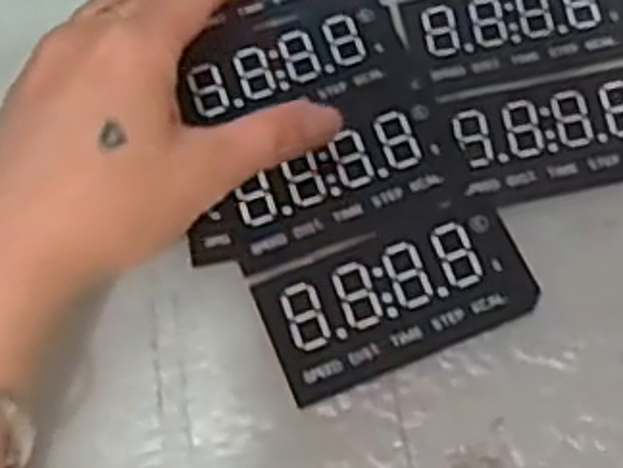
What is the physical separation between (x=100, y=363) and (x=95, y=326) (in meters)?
0.014

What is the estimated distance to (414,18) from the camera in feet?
1.400

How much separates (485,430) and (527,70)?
0.477 feet

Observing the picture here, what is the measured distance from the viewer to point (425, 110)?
1.328ft

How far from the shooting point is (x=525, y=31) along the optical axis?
418 mm

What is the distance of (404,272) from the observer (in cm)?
37.4

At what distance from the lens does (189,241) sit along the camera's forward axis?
1.277 feet

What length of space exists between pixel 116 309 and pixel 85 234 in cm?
7.4

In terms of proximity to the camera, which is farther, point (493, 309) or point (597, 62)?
point (597, 62)

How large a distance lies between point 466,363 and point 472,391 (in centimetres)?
1.1

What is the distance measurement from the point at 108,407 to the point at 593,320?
167 mm

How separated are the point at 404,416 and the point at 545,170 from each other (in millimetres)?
107

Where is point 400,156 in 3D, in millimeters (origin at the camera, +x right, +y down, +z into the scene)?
(34, -29, 397)

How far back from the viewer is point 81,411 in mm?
365

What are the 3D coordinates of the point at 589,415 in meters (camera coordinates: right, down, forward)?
(0.091, 0.059, 0.345)

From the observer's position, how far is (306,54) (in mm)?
424

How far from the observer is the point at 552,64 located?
40.9 centimetres

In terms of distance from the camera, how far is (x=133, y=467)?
1.159 ft

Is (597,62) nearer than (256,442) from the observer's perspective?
No

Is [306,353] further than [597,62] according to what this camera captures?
No

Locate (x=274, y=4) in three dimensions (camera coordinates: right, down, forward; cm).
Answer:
(-1.5, -9.4, 43.9)
